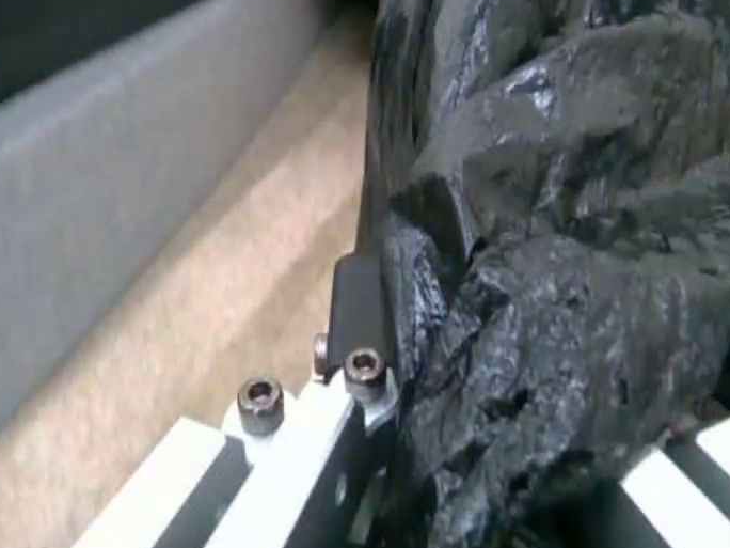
**Question:** Distance, the point at [172, 20] to the point at [15, 63]? [cm] A rough figure will do. Answer in a sentence.
**Answer:** They're about 17 cm apart.

**Question:** Give the depth of the point at [187, 52] relative to the camera. [cm] A rough figure will do. Tell me briefly.
**Answer:** About 57 cm.

**Question:** Does the camera see the point at [82, 489] at a greater distance than the point at [192, 99]? Answer yes or no.
**Answer:** No.

